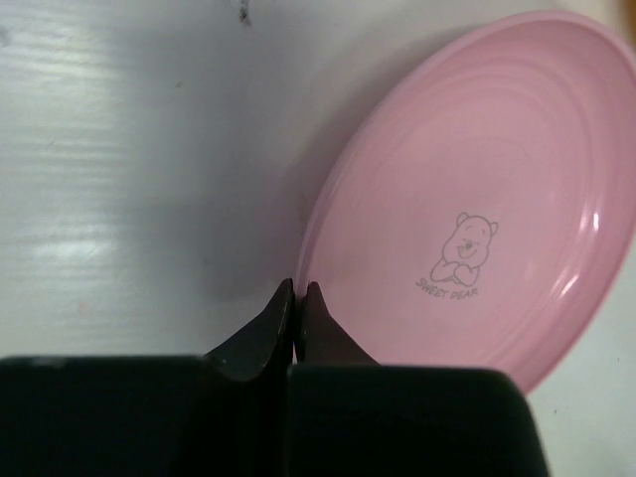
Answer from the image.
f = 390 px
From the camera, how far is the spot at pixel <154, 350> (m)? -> about 0.155m
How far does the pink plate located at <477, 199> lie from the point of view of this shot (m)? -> about 0.175m
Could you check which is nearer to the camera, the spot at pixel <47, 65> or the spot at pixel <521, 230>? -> the spot at pixel <47, 65>
